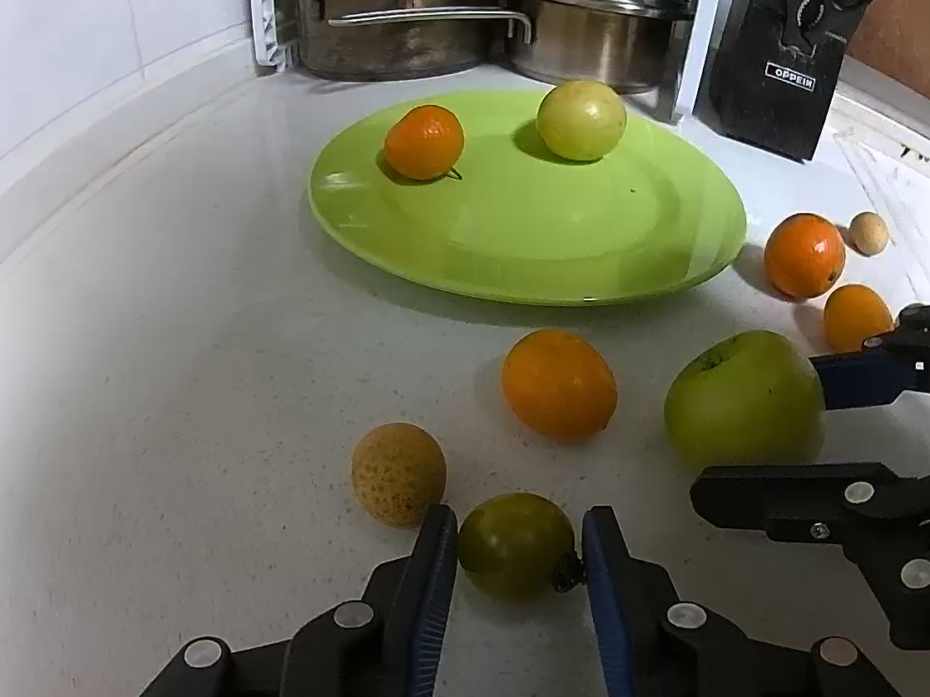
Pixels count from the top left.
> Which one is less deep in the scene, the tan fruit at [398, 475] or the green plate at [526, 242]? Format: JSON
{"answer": "tan fruit"}
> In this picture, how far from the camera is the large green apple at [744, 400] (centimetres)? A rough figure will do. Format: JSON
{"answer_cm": 12}
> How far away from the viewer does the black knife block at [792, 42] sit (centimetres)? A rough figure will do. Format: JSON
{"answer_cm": 28}
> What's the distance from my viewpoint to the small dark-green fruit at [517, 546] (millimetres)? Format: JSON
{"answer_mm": 111}
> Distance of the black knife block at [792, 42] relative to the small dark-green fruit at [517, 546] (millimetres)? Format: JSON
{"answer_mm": 400}
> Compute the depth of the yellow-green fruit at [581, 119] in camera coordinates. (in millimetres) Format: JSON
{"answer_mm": 244}
